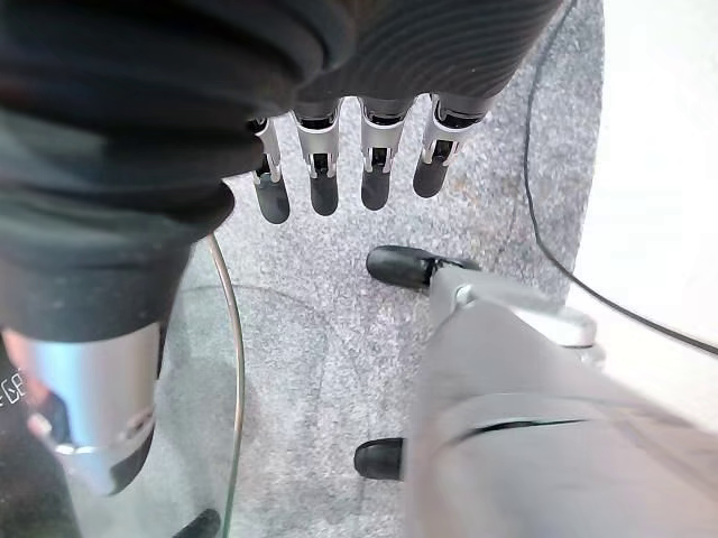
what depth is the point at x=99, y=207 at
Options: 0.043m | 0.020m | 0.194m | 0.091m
0.043m

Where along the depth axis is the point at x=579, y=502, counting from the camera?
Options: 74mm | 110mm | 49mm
110mm

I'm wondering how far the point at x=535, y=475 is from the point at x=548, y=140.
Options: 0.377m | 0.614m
0.614m

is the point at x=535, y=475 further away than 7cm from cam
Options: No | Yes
Yes

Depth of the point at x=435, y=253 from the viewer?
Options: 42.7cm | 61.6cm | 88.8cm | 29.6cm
61.6cm

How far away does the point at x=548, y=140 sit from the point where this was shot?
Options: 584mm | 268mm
584mm

